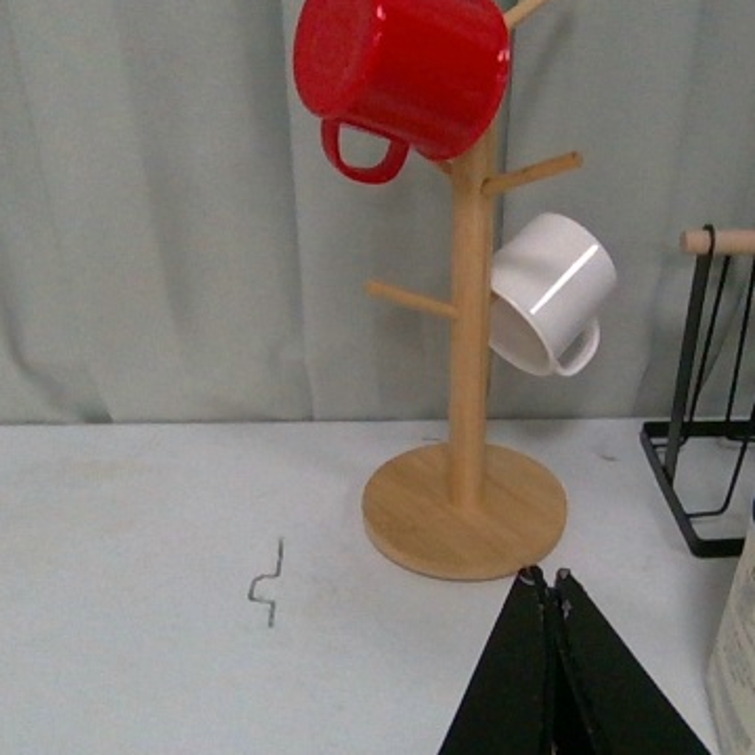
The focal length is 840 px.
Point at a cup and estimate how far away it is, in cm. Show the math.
Pixel: (399, 55)
Edge pixels: (294, 47), (496, 112)
Size in pixels = sqrt((496 - 294)^2 + (112 - 47)^2) = 212 px
Real size: about 9.1 cm
Distance = focal length * real size / size in pixels = 840 * 9.1 / 212 = 36.1 cm
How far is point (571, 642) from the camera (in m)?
0.084
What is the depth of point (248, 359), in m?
0.572
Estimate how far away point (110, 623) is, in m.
0.444
